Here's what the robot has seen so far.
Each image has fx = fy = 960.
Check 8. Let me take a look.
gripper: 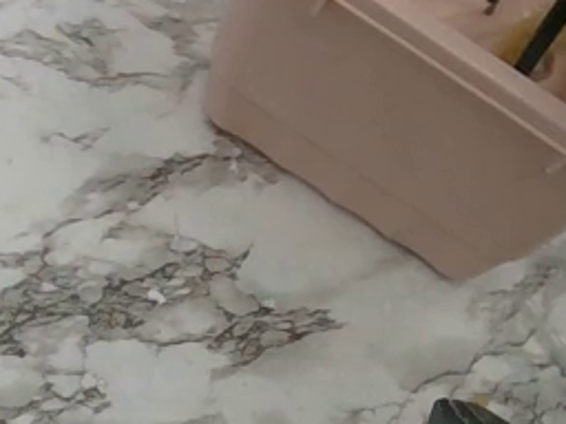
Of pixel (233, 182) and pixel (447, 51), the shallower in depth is pixel (447, 51).
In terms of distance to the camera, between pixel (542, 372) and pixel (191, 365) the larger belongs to pixel (542, 372).
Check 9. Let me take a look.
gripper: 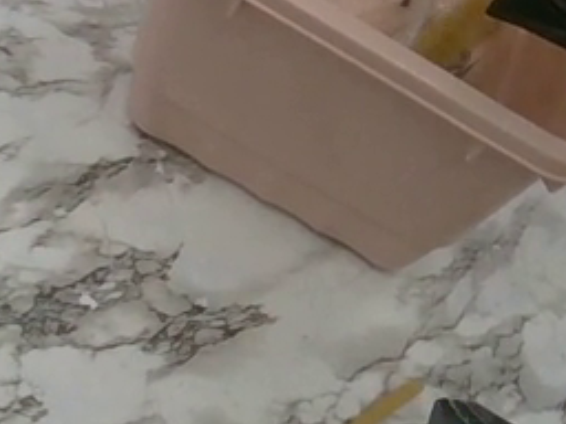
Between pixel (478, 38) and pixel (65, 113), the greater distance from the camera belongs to pixel (478, 38).
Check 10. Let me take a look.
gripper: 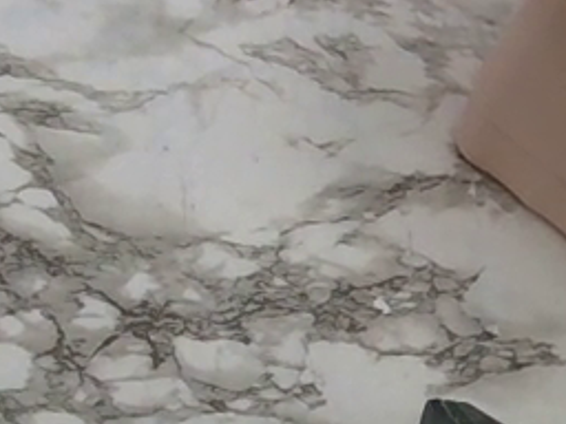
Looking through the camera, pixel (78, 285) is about 16.1 inches away.
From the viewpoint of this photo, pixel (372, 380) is 16.7 inches away.
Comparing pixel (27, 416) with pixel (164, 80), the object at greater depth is pixel (164, 80).
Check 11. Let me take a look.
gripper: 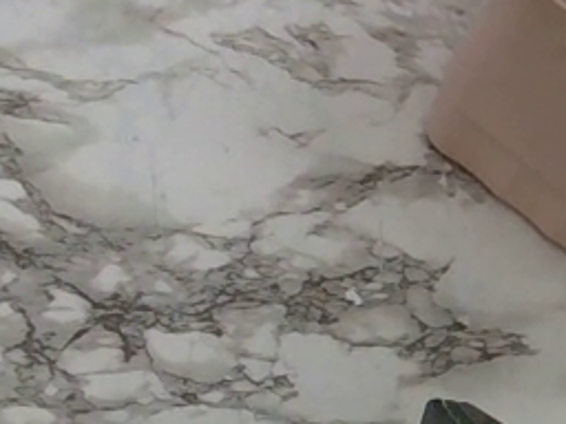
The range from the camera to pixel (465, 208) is 19.2 inches.
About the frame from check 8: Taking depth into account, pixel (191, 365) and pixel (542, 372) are 7.4 inches apart.
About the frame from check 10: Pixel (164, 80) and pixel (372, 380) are 7.0 inches apart.
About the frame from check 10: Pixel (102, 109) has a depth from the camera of 18.1 inches.
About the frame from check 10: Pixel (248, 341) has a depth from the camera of 16.5 inches.
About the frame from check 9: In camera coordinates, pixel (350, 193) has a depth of 18.1 inches.
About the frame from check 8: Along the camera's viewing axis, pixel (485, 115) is 15.3 inches out.
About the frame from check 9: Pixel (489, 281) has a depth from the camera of 21.0 inches.
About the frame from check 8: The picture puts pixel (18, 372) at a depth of 15.4 inches.
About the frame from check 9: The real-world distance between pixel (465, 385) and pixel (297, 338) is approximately 3.7 inches.
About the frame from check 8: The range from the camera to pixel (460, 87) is 15.0 inches.
